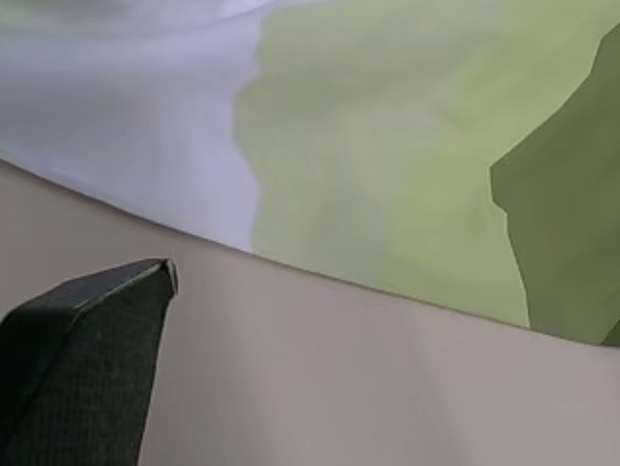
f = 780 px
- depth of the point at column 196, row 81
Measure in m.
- 0.234 m
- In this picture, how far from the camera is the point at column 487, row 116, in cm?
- 23.2 cm
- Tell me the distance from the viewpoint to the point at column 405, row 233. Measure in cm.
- 22.6 cm
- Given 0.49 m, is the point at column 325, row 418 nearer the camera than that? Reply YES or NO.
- YES
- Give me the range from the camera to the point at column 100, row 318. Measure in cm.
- 8.1 cm
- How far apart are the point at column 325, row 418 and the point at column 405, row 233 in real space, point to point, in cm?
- 5.7 cm
